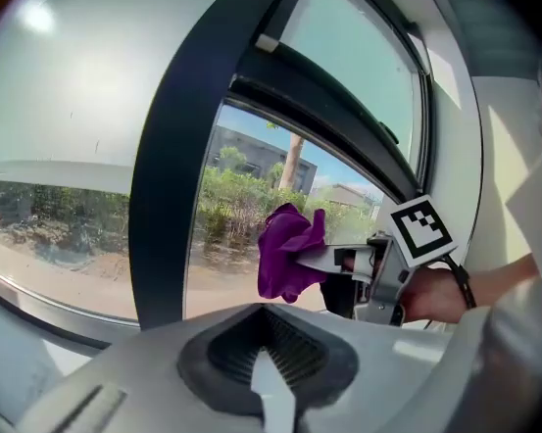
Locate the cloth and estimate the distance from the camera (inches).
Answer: <282, 250>, 7.2 inches
